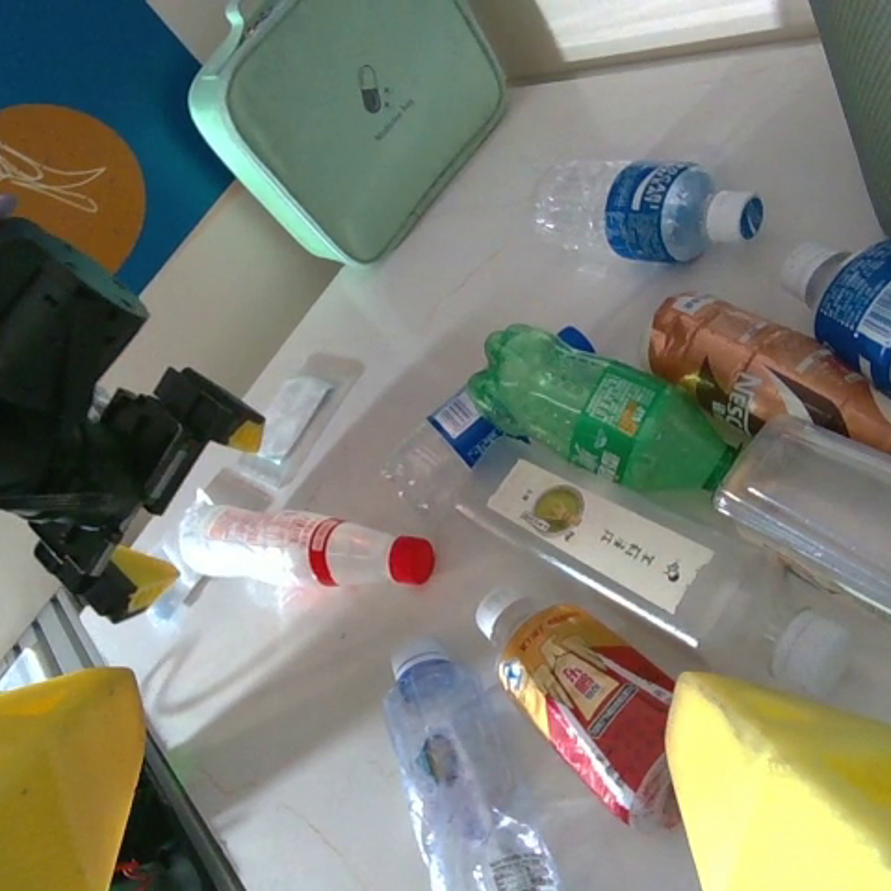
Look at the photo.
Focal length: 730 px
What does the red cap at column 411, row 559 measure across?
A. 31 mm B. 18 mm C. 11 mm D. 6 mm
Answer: A. 31 mm
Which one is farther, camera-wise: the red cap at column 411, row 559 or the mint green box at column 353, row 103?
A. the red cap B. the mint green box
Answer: B. the mint green box
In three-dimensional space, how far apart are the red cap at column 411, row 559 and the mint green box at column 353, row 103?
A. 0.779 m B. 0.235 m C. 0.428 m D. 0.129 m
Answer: C. 0.428 m
